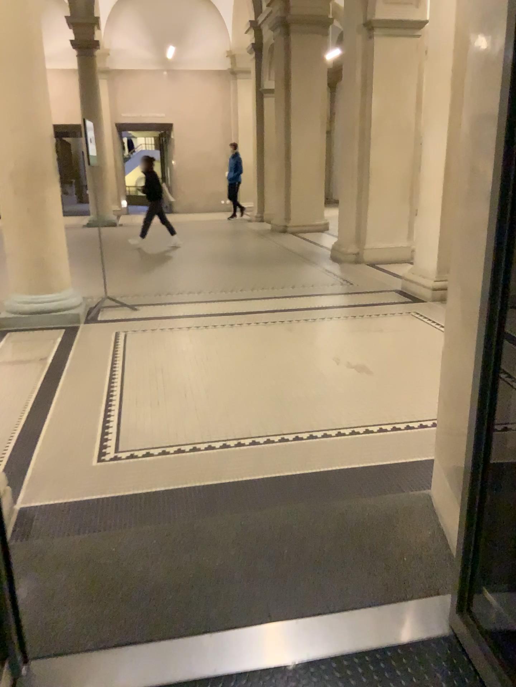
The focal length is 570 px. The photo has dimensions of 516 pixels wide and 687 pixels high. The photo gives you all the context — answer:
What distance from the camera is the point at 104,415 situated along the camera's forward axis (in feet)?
11.1

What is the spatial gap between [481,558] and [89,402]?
2512 mm

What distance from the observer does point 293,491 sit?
262 cm

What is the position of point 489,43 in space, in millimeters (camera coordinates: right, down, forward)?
(697, -880, 1724)

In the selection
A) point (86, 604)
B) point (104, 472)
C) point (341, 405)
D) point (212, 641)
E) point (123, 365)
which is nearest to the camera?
point (212, 641)

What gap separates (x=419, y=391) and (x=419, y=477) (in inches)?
42.5

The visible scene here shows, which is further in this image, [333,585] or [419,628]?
[333,585]

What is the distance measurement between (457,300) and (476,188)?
15.2 inches

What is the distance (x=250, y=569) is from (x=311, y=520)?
0.40 m

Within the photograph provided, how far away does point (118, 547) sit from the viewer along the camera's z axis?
2.22 m

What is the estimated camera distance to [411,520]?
2357 millimetres

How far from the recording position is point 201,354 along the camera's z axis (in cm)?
450

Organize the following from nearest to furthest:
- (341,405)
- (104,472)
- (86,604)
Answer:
(86,604) < (104,472) < (341,405)

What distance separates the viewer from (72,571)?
6.80ft

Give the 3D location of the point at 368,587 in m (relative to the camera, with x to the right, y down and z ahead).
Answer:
(0.39, 0.87, 1.99)

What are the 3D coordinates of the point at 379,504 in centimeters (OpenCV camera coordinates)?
(53, 73, 250)

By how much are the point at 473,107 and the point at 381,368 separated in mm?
2438

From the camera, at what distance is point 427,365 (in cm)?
410

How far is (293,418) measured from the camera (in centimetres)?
335

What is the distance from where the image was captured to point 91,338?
4.93 meters

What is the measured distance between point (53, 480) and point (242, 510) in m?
0.91

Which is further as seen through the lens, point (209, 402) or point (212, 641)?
point (209, 402)
